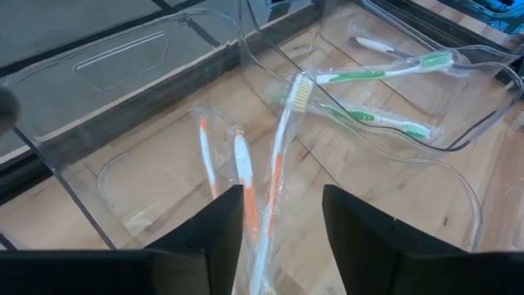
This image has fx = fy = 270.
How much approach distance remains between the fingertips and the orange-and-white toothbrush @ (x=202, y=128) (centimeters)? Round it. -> around 18 centimeters
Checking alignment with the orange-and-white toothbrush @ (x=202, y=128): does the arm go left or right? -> left
